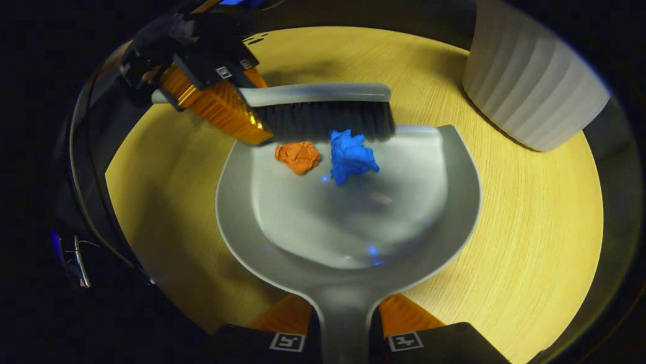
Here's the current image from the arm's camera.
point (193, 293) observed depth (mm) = 162
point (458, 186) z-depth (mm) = 127
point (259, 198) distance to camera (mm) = 180
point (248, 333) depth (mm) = 59
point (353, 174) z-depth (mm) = 167
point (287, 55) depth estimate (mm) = 325
